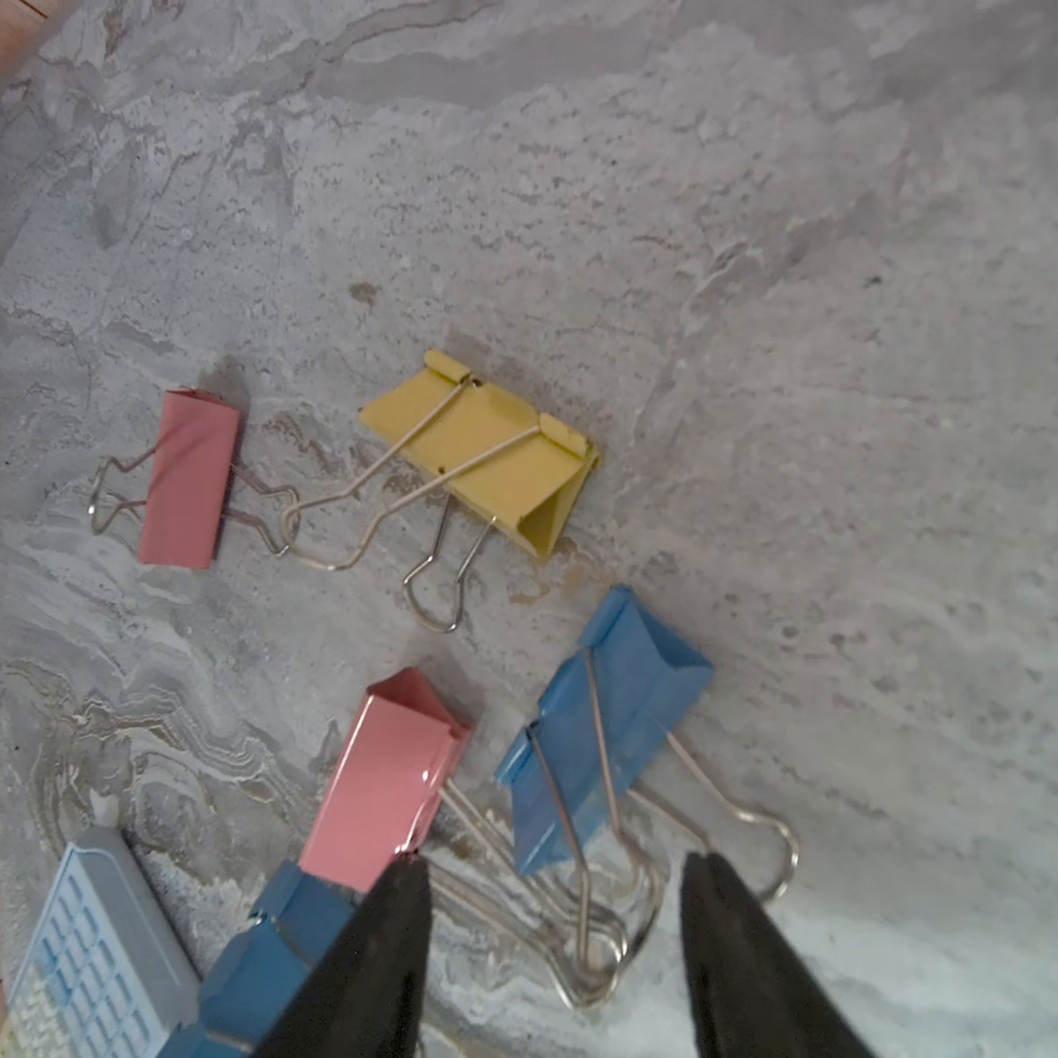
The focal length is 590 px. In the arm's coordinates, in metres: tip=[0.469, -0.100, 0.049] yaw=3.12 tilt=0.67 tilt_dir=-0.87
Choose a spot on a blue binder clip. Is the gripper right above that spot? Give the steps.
Blue binder clip: at (261, 972)
Going straight down, the gripper lands at: (613, 816)
Gap right in the image ≈ -0.084 m
Gap up in the image ≈ -0.046 m
Image right, in the arm's axes = (cos(yaw), sin(yaw)) = (cos(3.12), sin(3.12)) = (-1.000, 0.022)
Image up, in the arm's axes = (-sin(yaw), cos(yaw)) = (-0.022, -1.000)
Move = gap right × image right + gap up × image up = -0.084 × (-1.000, 0.022) + (-0.046) × (-0.022, -1.000) = (0.085, 0.044) m
New position = tip + move = (0.469, -0.100) + (0.085, 0.044) = (0.554, -0.056) m
Length of the move = √(0.085² + 0.044²) = 0.096 m
Lined up (within 0.02 m)? 0.096 ≥ 0.02, so no
